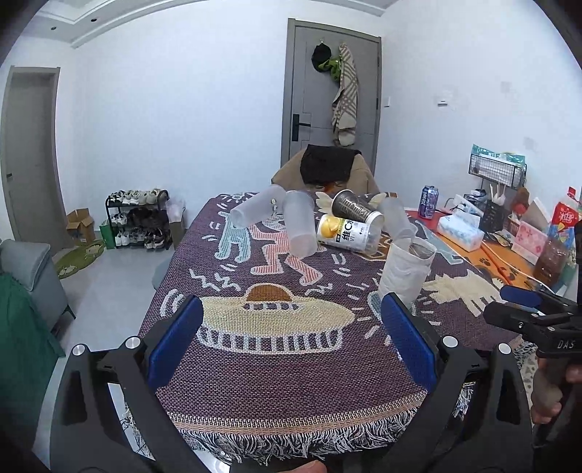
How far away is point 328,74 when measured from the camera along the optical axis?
1.57 m

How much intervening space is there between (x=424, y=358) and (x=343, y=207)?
53.5 centimetres

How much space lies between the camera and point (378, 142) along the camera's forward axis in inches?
74.05

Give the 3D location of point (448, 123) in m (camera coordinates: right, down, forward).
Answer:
(0.959, -0.671, 0.994)

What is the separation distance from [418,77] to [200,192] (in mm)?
2034

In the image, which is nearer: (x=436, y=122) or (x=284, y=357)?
(x=284, y=357)

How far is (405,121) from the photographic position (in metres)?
1.43

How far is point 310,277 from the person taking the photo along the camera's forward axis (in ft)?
1.25

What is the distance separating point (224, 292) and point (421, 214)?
27.93 inches

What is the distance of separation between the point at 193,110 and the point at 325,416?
2.02 metres

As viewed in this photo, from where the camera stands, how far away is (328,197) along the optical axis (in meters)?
0.73

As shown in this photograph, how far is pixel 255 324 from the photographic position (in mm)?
278

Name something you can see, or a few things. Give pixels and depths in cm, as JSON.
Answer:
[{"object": "dark paper cup", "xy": [358, 210], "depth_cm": 54.3}, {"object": "yellow-label bottle", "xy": [346, 233], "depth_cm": 44.3}]

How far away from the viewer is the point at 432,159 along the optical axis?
3.968ft

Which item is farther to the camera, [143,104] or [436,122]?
[143,104]

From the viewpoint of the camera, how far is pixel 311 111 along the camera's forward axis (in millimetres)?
1708

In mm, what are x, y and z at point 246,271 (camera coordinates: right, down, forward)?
(-80, 68, 390)

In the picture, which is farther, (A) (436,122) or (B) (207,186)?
(B) (207,186)
